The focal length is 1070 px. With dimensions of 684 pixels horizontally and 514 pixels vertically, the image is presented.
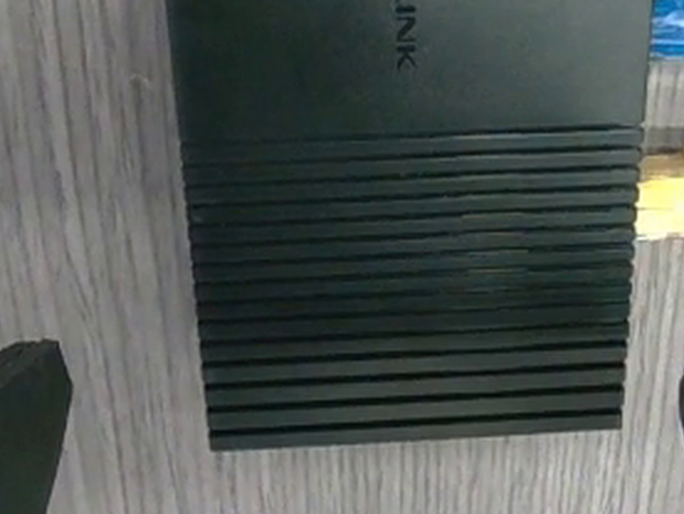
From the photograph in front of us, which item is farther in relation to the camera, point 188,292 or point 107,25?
point 188,292

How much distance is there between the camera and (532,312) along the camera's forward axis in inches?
6.26

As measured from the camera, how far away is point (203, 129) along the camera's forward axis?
0.476 feet

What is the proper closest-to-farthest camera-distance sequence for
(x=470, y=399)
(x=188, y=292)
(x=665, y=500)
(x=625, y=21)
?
1. (x=625, y=21)
2. (x=470, y=399)
3. (x=188, y=292)
4. (x=665, y=500)

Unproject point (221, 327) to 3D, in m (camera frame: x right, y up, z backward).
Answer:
(-0.018, -0.010, -0.158)

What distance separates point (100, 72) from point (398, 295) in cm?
5.9

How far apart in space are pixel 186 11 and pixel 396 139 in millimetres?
33

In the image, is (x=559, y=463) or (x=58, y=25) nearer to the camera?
(x=58, y=25)

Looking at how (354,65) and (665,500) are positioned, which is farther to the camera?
(665,500)

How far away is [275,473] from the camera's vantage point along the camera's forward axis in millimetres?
202

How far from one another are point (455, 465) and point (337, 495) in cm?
2.3

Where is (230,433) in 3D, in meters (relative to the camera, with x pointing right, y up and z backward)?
(-0.017, -0.027, -0.165)

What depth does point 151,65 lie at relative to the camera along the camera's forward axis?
16.8 cm

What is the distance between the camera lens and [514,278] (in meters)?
0.156

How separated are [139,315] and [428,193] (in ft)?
0.206

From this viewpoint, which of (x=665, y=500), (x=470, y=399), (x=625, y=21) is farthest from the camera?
(x=665, y=500)

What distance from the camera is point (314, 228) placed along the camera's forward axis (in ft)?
0.500

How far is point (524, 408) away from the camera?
6.50 inches

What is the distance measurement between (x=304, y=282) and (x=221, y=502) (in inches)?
2.66

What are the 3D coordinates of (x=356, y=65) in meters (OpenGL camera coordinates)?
(0.002, 0.026, -0.142)

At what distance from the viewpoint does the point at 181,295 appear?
7.31 inches

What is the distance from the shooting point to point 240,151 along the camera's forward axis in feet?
0.482

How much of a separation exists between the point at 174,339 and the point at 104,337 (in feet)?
0.039
